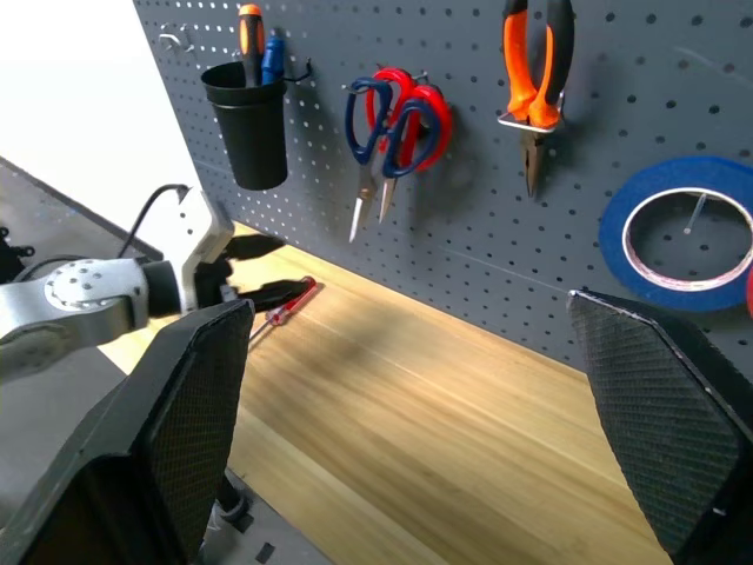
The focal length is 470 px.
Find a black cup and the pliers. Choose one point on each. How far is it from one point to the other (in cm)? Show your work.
Black cup: pixel (250, 112), depth ≈ 44.9 cm
Pliers: pixel (534, 106), depth ≈ 32.1 cm
Difference across the image ≈ 23.5 cm
Depth difference = 44.9 - 32.1 = 12.8 cm
Total distance = sqrt(difference across the image^2 + depth difference^2) = sqrt(23.5^2 + 12.8^2) = 26.8 cm
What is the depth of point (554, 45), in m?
0.286
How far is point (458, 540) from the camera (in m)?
0.379
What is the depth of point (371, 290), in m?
0.624
